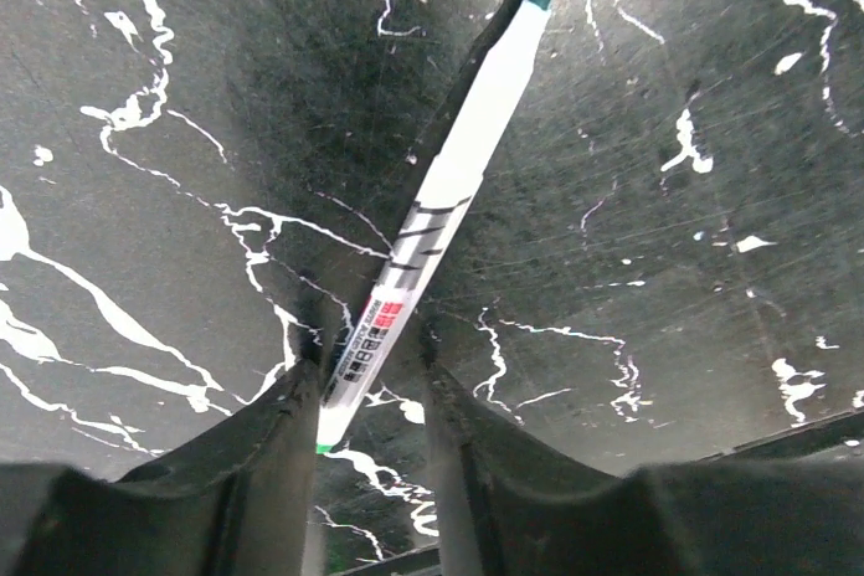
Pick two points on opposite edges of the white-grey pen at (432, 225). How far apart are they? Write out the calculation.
Physical size ≈ 1.1 cm
Edges: (407, 213), (453, 236)
Size in pixels = √((453 - 407)² + (236 - 213)²) = 51 px
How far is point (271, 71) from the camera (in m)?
0.091
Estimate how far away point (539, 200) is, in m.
0.112
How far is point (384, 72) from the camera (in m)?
0.092
